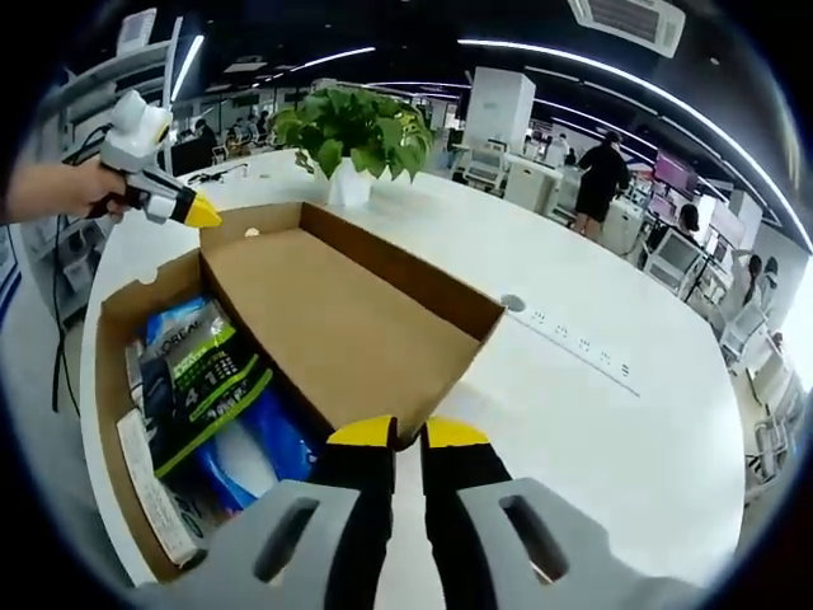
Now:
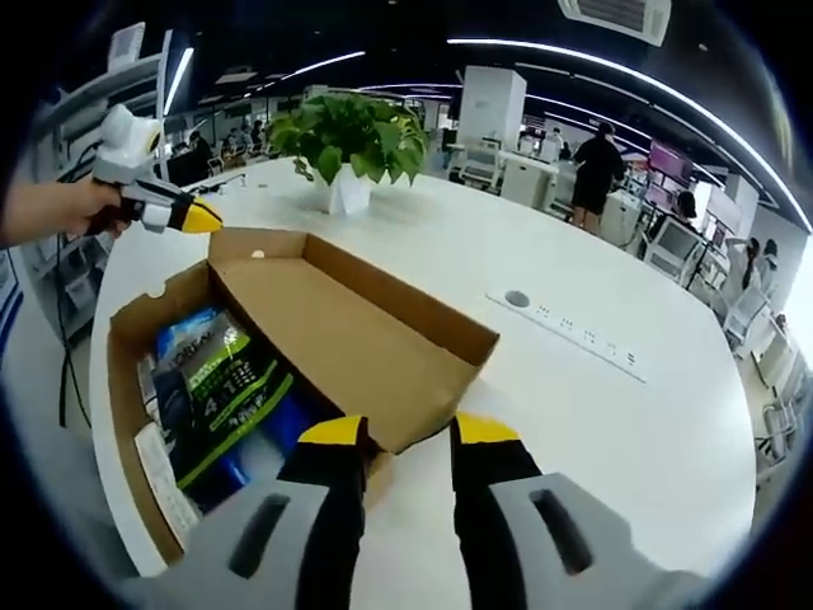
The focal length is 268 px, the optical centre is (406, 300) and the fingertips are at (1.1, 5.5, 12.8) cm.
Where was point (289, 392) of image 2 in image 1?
[268, 387]
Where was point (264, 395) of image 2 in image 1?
[244, 389]
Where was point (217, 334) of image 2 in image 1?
[204, 324]
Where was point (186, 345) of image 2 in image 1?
[173, 333]
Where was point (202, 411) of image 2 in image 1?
[183, 401]
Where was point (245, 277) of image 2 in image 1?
[235, 261]
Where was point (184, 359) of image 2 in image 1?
[171, 347]
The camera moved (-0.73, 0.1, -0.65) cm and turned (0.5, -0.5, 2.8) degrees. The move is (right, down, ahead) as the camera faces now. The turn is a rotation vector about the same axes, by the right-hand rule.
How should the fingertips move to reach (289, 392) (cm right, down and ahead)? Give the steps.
Match in image 1: (268, 387)
Lens distortion: too large to triangulate
Estimated depth ≈ 15.1 cm
Right of the camera ≈ -7.4 cm
Down from the camera ≈ 5.8 cm
From the fingertips = (right, down, depth) - fingertips = (-7.4, 5.8, 15.1) - (1.1, 5.5, 12.8) = (-8.5, 0.3, 2.3) cm
If I closed now, would that point be between the fingertips? no
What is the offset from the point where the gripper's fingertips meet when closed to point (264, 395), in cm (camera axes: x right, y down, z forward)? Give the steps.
Match in image 1: (244, 389)
Lens distortion: too large to triangulate
Estimated depth ≈ 14.6 cm
Right of the camera ≈ -9.1 cm
Down from the camera ≈ 6.1 cm
From the fingertips = (right, down, depth) - fingertips = (-9.1, 6.1, 14.6) - (1.1, 5.5, 12.8) = (-10.2, 0.6, 1.8) cm
If I closed now, would that point be between the fingertips? no
